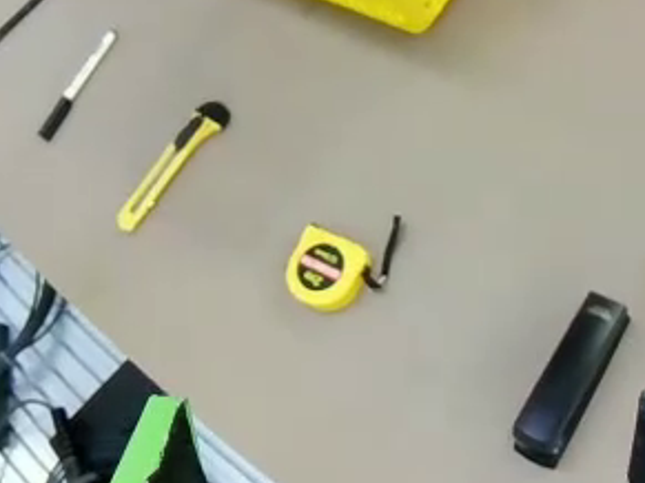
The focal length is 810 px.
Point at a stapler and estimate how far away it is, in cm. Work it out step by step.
Pixel: (570, 379)
Edges: (528, 458), (610, 300)
Apparent size = √((610 − 528)² + (458 − 300)²) = 178 px
Actual size ≈ 11.6 cm
Depth = focal length × actual size ÷ apparent size = 810 × 11.6 ÷ 178 = 52.8 cm
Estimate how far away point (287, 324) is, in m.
0.614
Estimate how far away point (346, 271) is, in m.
0.597
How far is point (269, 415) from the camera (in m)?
0.583
